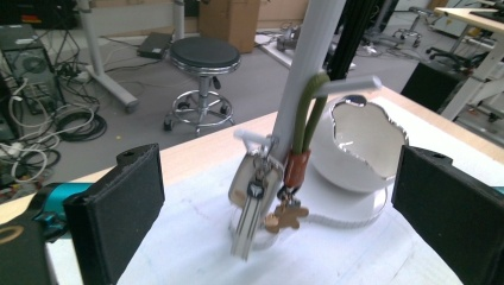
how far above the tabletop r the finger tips The tips are 19.4 cm up.
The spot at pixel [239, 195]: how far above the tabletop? It's 8.9 cm up.
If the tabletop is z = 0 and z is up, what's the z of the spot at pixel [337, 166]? Its height is 6.6 cm.
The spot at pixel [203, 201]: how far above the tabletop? It's 0.0 cm up.
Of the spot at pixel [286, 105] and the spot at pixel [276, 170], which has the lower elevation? It's the spot at pixel [276, 170].
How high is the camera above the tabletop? The camera is at 27.0 cm.
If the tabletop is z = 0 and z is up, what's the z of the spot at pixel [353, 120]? Its height is 8.0 cm.
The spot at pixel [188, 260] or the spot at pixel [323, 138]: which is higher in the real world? The spot at pixel [323, 138] is higher.
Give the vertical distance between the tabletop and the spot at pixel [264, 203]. It's 9.0 cm up.
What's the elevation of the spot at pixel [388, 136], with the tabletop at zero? Its height is 7.8 cm.
